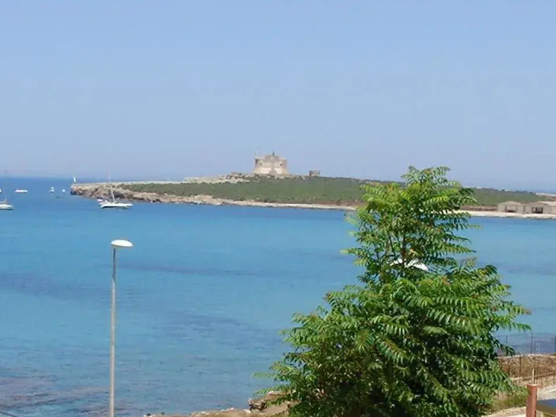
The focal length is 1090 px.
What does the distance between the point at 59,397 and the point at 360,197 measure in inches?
1526

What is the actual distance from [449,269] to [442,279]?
62cm

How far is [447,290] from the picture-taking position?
15.8 metres

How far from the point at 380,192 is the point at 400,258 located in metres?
1.06

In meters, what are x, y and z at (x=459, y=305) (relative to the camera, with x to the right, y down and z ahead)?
(2.58, 1.39, 15.65)

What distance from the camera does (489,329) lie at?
53.2 feet

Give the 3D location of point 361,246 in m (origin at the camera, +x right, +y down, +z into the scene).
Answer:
(1.28, 0.58, 16.71)

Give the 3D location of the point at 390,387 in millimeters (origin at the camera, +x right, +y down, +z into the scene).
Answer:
(1554, 2478, 15104)

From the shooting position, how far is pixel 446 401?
1529 cm

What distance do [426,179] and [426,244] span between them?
102 centimetres

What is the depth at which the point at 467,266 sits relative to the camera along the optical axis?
54.9ft

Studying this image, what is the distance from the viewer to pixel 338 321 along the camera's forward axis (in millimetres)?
15598

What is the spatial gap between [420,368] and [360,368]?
2.75 feet

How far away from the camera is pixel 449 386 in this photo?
619 inches

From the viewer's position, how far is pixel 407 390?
15.1 metres

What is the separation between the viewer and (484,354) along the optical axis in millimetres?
16206

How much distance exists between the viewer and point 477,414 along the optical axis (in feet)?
52.6

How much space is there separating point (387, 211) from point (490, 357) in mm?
2644
